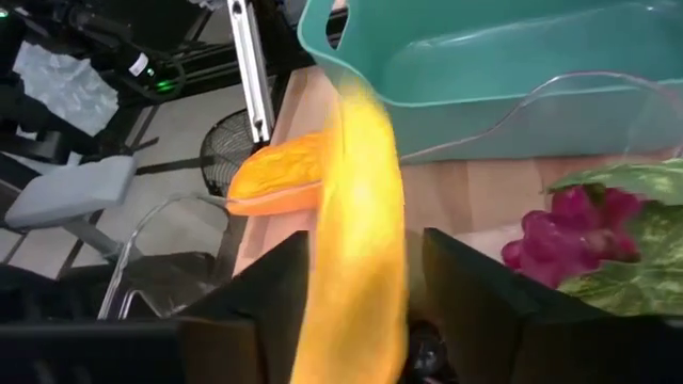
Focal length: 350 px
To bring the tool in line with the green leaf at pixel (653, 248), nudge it right.
